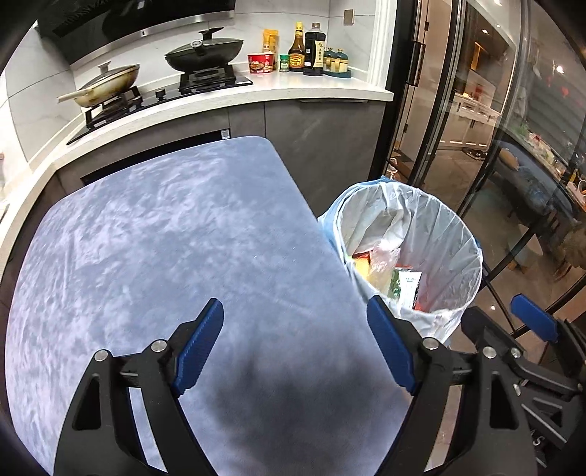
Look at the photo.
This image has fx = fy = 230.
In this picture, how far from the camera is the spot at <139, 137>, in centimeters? Roughly 53.5 cm
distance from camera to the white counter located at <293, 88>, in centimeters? Roughly 60.6 cm
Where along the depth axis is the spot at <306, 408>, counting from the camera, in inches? Roughly 6.1 in
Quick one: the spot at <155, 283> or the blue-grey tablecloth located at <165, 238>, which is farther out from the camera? The blue-grey tablecloth located at <165, 238>
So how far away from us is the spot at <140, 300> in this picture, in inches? Roughly 8.4 in
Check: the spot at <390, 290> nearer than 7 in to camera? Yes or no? No
